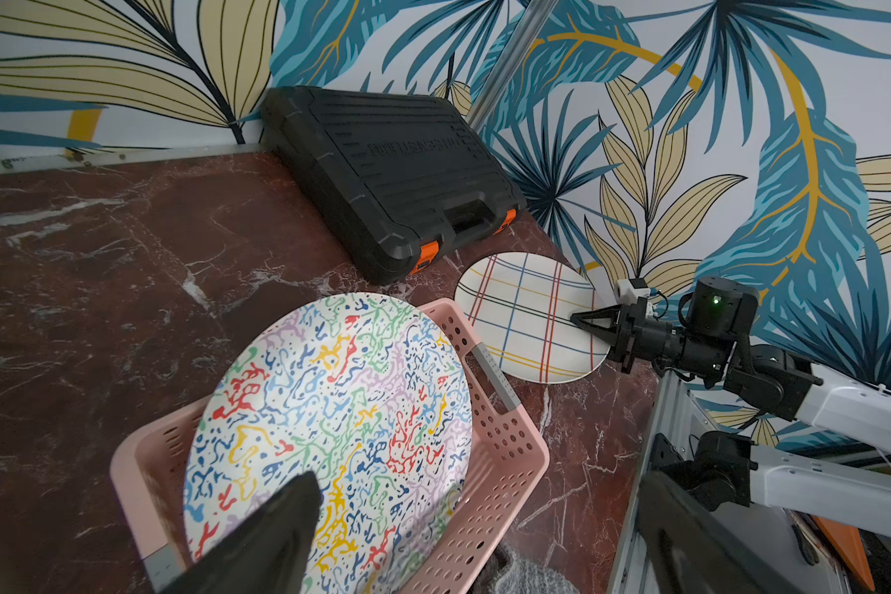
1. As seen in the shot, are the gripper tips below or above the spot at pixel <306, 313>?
Below
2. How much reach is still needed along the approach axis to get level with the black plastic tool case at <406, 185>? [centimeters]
Approx. 42.7 cm
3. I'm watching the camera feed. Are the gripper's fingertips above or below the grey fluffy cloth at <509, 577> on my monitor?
Above
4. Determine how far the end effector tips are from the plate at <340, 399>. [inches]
Approx. 9.3 in
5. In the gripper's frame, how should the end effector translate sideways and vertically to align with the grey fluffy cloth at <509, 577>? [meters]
Right: 0.032 m, then down: 0.292 m
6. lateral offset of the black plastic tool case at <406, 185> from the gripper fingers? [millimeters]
Left: 99 mm
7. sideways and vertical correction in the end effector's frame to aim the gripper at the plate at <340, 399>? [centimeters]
Left: 12.0 cm, then down: 12.0 cm
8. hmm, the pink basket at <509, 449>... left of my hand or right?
Right
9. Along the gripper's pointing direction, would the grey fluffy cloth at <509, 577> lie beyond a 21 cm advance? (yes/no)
No
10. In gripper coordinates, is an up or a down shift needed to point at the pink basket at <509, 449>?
Down
